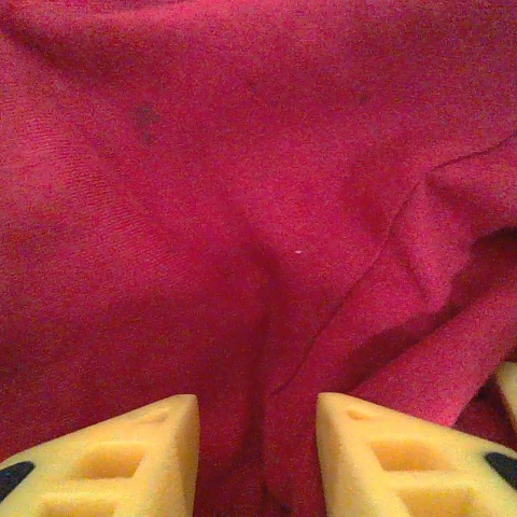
Operator: how much do we shift the wrist sideways to center the fingers on the inside-out t-shirt @ (226, 215)
Answer in inches.
Robot: 0.3 left
Operator: Compute the distance along the gripper's forward axis from the finger tips to the inside-out t-shirt @ (226, 215). Answer in inches. Leave out the unit.
Robot: 1.3
